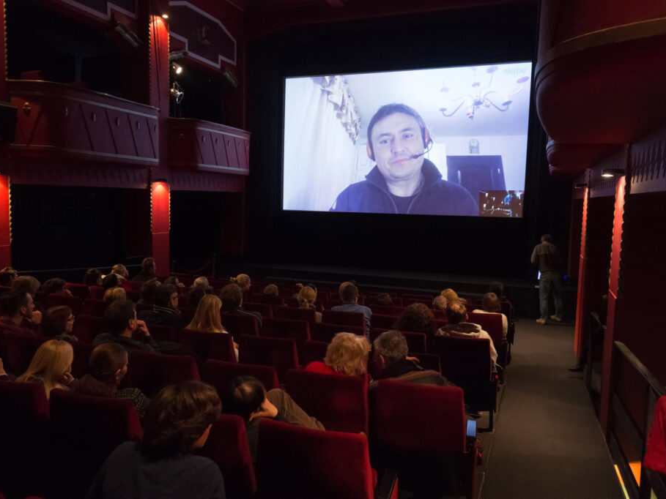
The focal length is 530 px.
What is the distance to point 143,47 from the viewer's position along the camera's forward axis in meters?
10.4

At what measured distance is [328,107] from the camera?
12532mm

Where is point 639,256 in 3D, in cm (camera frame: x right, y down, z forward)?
(259, 6, 454)

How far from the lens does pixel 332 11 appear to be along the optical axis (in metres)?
12.3

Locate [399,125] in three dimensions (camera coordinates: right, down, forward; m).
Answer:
(1.45, -2.72, 11.58)

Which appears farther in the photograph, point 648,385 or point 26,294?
point 26,294

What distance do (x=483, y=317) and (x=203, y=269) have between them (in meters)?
8.84

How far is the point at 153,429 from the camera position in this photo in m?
1.65

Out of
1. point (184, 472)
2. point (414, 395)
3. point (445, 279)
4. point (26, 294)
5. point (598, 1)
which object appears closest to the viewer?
point (184, 472)

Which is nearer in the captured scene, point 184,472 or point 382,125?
point 184,472

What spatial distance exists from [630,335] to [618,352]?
42 cm

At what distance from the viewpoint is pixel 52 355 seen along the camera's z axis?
105 inches

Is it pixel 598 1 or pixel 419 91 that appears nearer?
pixel 598 1

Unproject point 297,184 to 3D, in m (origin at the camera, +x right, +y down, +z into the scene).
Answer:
(-0.90, -1.62, 13.16)

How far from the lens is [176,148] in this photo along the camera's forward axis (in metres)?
11.1

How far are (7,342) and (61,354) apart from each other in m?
1.13

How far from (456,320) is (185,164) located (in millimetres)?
8064

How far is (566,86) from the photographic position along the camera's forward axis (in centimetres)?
260

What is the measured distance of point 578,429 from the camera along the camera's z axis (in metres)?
4.65

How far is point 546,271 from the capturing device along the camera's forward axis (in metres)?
9.28

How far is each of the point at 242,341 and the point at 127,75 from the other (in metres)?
8.59

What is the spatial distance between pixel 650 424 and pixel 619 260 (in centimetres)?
204

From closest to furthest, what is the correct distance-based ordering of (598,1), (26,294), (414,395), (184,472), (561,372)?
(184,472) < (598,1) < (414,395) < (26,294) < (561,372)
